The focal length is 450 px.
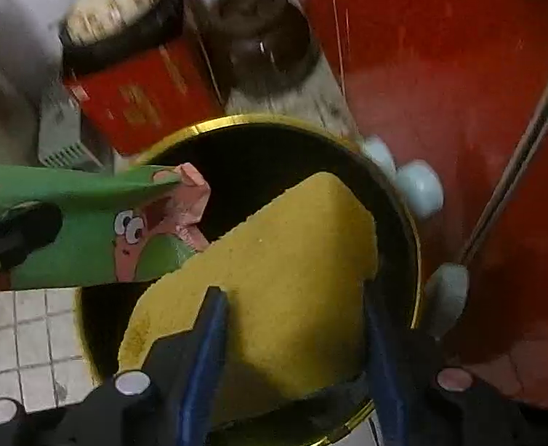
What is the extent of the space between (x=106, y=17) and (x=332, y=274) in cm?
74.2

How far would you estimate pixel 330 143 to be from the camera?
0.300 meters

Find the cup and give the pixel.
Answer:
[74, 229]

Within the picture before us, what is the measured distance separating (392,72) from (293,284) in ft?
1.219

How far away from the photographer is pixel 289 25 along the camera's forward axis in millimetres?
800

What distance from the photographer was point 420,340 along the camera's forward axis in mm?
91

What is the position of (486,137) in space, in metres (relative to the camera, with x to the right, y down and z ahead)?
(0.137, -0.053, 0.263)

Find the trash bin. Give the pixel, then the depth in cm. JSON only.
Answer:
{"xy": [405, 214], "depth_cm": 27.5}

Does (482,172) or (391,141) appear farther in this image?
(391,141)

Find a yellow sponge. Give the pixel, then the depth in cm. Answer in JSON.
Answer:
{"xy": [285, 287], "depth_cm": 11.2}

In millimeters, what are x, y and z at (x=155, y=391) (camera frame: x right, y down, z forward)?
(-22, 31, 76)

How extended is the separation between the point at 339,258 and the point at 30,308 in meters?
0.955

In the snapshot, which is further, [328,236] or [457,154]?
[457,154]

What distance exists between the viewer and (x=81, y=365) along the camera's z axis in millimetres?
806

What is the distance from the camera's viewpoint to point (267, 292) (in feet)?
0.375

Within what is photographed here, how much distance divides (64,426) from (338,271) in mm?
74

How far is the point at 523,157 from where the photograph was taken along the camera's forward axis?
0.723 ft

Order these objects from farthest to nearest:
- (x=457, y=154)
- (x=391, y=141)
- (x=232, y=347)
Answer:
(x=391, y=141) → (x=457, y=154) → (x=232, y=347)

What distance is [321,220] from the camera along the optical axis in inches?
4.85

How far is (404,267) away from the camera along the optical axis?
11.29 inches
